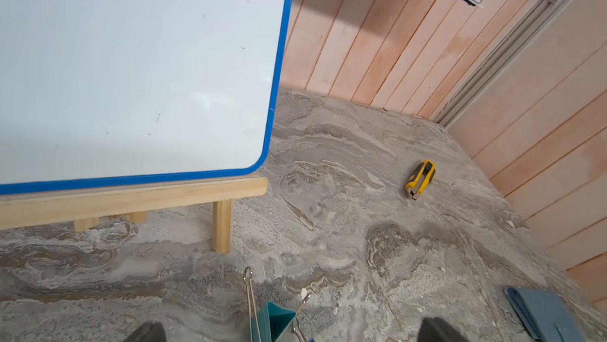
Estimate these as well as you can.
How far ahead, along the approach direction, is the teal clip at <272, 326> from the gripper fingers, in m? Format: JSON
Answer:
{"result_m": 0.075}
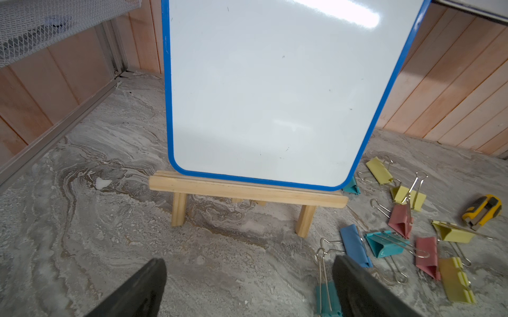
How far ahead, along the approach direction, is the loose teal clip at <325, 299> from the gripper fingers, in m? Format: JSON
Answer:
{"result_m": 0.051}
